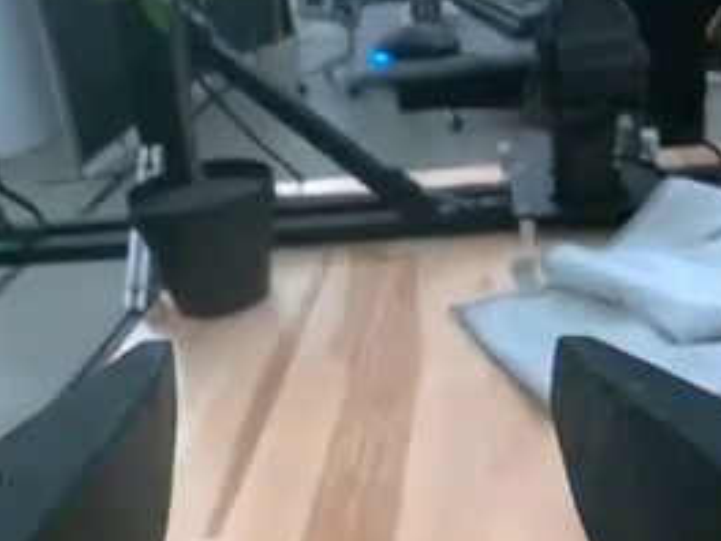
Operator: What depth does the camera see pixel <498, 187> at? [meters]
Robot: about 0.814 m
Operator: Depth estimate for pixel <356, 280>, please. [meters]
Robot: about 0.725 m
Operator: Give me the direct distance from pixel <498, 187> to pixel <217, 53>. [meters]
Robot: about 0.279 m
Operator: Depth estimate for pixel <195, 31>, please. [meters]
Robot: about 0.710 m
